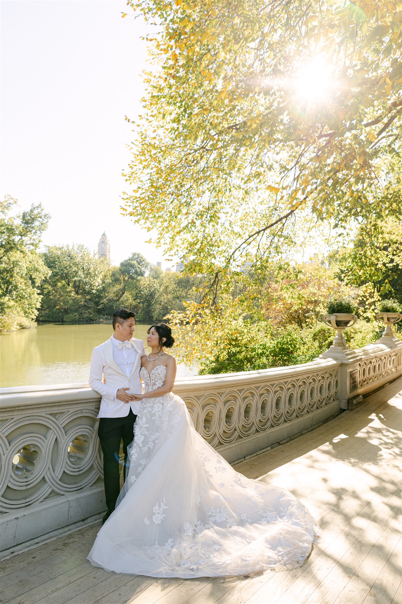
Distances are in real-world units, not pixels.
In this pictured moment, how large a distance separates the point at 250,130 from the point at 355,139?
1977mm

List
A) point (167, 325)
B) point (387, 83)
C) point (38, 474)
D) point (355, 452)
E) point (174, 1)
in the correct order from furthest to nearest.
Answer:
point (174, 1)
point (355, 452)
point (387, 83)
point (167, 325)
point (38, 474)

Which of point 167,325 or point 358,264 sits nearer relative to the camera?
point 167,325

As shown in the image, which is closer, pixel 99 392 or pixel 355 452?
pixel 99 392

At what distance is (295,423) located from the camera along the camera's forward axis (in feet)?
19.0

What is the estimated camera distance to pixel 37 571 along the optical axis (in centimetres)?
243

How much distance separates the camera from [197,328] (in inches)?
360

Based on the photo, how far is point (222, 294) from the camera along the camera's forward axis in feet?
30.4

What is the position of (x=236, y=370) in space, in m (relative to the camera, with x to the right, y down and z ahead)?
(1.23, 2.37, 13.08)

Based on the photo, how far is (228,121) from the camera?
839cm

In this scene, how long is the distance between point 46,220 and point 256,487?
35.4m

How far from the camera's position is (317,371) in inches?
260

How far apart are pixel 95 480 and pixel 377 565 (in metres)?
2.23

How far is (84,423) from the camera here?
3.15 metres

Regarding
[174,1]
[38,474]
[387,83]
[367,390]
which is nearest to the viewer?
[38,474]

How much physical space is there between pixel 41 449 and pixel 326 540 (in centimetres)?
229

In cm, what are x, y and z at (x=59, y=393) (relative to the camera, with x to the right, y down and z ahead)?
(-110, 71, 294)

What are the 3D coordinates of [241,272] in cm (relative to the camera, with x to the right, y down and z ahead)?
(100, -72, 927)

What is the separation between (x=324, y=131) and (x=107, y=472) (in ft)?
22.4

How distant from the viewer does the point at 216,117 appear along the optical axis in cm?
785

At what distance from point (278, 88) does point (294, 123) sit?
1961 mm

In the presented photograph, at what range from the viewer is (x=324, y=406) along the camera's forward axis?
22.5 feet

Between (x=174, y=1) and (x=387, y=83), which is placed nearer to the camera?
(x=387, y=83)
